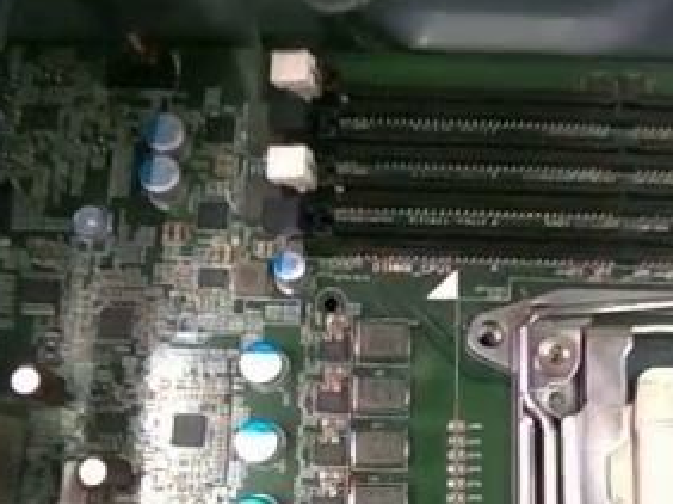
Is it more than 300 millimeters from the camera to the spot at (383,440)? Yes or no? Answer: No.
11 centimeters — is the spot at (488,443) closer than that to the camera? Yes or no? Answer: No.
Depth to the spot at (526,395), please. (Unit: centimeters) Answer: Roughly 18.2 centimeters.
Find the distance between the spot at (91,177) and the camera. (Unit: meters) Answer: Roughly 0.204 meters.
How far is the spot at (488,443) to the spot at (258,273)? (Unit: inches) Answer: Roughly 2.2 inches.
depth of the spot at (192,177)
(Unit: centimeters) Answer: Roughly 20.3 centimeters.
